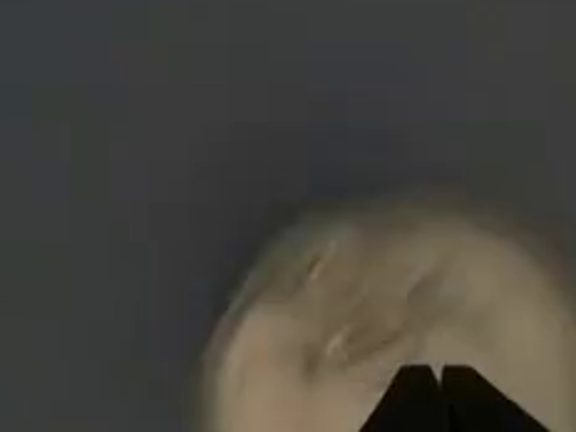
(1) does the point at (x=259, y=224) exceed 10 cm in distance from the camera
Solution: Yes.
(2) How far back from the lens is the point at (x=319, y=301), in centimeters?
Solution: 17.4 cm.
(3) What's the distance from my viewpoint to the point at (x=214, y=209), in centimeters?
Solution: 19.3 cm.
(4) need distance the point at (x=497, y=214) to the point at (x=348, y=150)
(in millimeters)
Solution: 39 mm.
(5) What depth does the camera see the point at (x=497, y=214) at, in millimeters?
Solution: 193 mm.
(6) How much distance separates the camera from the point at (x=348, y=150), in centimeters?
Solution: 19.1 cm.
